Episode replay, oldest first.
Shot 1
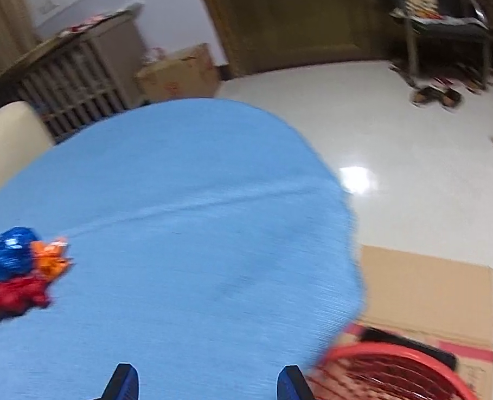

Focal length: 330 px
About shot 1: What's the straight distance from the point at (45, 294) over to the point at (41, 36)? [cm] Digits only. 284.9
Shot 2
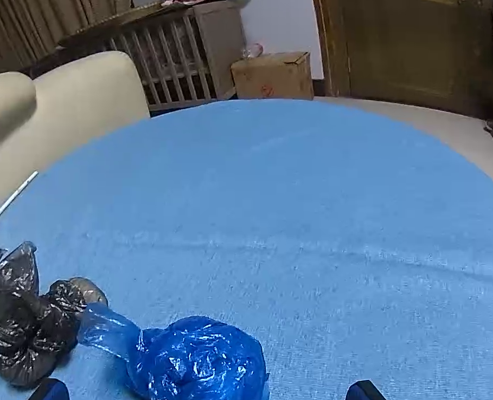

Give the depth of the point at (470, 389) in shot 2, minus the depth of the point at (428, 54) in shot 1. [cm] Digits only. -187.9
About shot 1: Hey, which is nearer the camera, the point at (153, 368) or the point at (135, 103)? point at (153, 368)
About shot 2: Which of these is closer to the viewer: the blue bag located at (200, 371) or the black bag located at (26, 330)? blue bag
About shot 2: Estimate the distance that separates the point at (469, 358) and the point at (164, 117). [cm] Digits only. 64.5
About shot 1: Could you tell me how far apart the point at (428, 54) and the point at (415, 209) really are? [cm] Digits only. 165.5
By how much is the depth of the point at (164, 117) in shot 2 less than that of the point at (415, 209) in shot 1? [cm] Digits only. 43.2
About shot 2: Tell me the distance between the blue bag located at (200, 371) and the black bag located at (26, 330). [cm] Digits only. 15.4
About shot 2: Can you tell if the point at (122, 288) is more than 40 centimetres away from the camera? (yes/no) no
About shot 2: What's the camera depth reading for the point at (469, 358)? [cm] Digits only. 17.9
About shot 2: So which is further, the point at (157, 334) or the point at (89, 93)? point at (89, 93)
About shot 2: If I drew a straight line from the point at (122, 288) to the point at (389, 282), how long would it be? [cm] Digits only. 23.5
